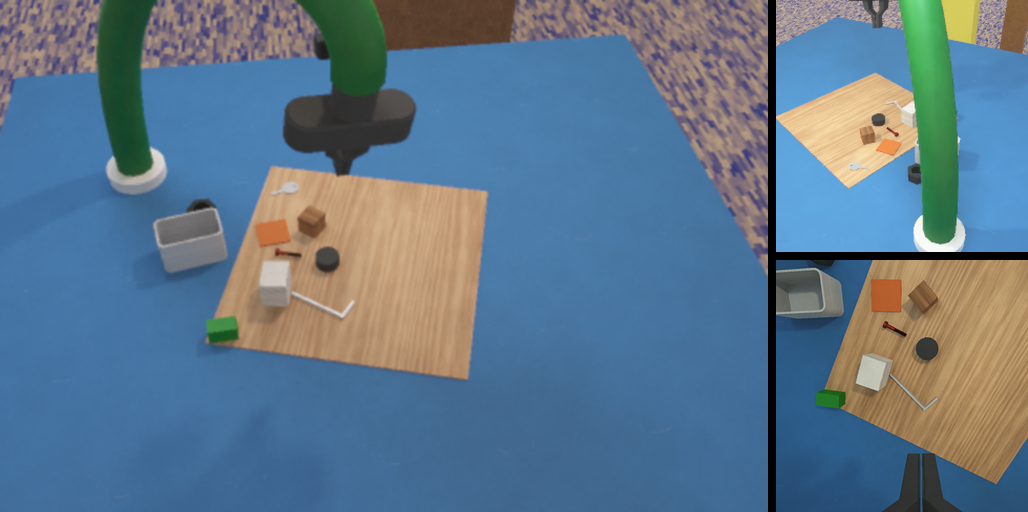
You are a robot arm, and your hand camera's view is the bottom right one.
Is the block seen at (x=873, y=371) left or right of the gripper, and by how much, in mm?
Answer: 69 mm to the left.
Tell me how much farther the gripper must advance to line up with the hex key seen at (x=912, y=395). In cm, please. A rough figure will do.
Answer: ~22 cm.
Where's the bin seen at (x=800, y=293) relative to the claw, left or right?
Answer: Left.
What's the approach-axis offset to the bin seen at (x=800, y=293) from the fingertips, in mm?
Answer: ~276 mm.
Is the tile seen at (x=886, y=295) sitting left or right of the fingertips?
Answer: Left.
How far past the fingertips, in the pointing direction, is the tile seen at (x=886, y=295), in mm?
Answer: ~259 mm.
